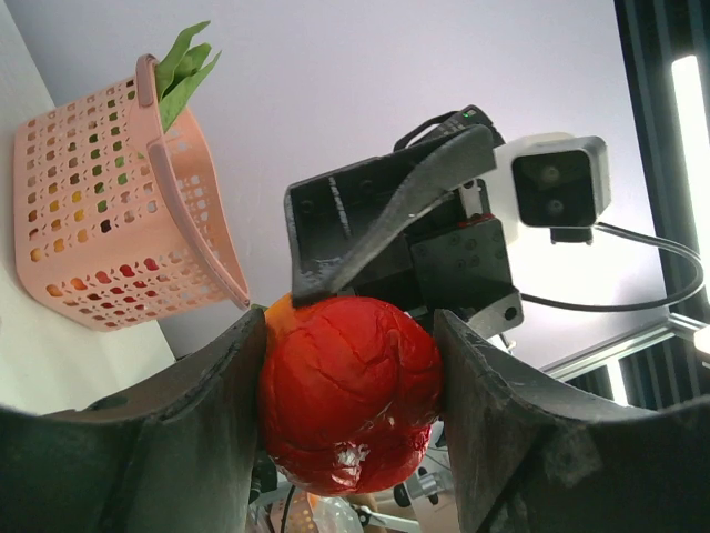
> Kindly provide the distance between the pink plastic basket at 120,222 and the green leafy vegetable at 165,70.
It comes to 196 millimeters.
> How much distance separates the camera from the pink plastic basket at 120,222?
The camera is 388 millimeters from the pink plastic basket at 120,222.
